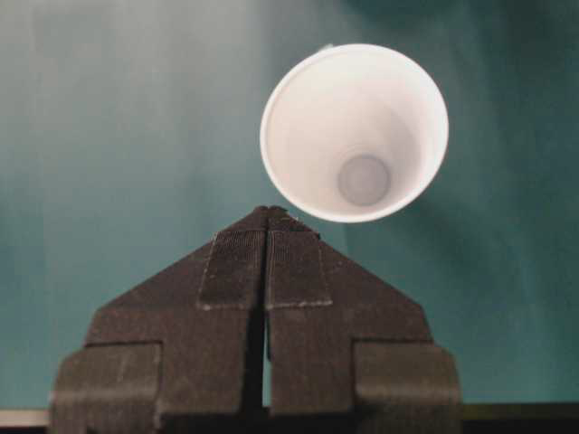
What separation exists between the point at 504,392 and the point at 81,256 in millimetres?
234

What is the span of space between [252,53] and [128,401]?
29.0 centimetres

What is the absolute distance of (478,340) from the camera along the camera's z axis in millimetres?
302

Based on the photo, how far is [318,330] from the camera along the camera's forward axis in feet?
0.307

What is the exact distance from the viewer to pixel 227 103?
33.8 cm

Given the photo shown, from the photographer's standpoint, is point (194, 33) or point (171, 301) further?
point (194, 33)

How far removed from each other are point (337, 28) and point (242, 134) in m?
0.084

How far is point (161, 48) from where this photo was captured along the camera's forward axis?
1.142 ft

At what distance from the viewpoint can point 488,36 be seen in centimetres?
33.7

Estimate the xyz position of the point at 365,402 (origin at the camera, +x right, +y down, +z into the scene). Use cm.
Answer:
(1.1, 2.5, 8.3)

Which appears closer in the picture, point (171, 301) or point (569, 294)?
point (171, 301)

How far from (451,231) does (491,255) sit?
0.024m

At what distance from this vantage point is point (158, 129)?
33.7 centimetres

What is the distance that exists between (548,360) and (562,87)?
5.92 inches

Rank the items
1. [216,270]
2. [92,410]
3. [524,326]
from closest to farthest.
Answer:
[92,410]
[216,270]
[524,326]

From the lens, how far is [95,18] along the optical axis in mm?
355

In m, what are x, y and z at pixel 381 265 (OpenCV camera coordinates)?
(0.051, 0.021, 0.313)

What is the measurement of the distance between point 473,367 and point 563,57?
0.181 meters

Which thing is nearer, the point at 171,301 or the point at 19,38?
the point at 171,301

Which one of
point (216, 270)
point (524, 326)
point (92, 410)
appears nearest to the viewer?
point (92, 410)

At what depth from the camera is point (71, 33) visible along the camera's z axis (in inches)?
13.93

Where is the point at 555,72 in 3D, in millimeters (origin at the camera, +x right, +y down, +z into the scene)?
(151, -86, 330)

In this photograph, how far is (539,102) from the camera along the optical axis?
32.7 cm
